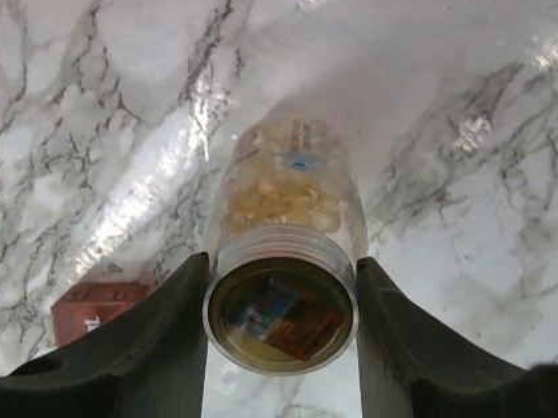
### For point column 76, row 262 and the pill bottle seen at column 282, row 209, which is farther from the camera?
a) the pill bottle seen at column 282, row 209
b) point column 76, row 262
b

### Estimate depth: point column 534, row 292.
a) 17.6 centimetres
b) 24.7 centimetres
b

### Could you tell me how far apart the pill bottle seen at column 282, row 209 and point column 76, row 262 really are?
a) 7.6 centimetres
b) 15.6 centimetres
b

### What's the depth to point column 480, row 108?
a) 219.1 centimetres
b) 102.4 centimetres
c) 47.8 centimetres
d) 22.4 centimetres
d

